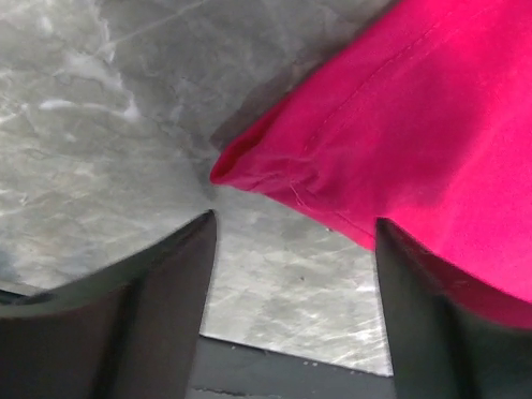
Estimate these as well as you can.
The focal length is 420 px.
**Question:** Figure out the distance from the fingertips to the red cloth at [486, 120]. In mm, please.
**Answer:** 73 mm

